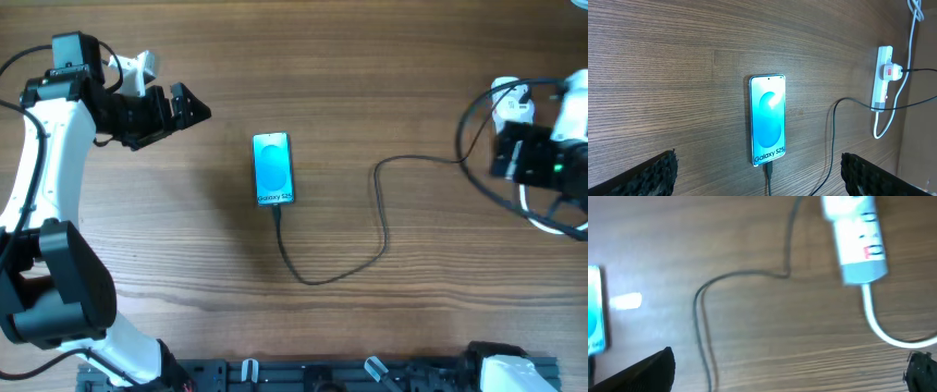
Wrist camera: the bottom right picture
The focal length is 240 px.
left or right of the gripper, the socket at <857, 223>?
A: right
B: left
A
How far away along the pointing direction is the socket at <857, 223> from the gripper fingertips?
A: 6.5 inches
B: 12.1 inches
B
